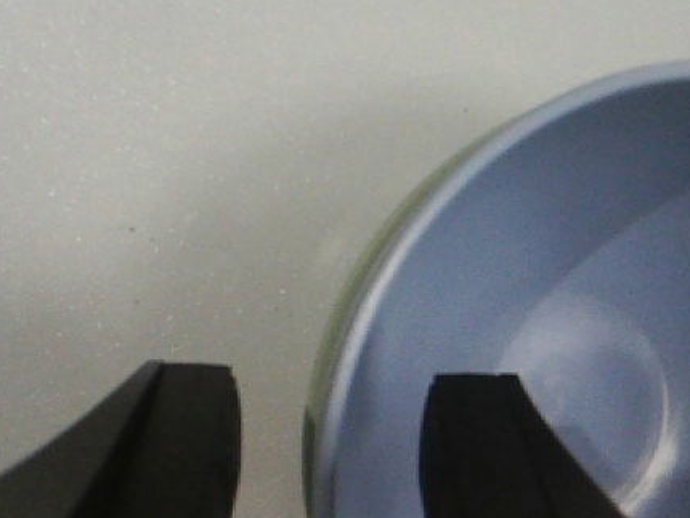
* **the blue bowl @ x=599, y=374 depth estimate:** 18.4 cm
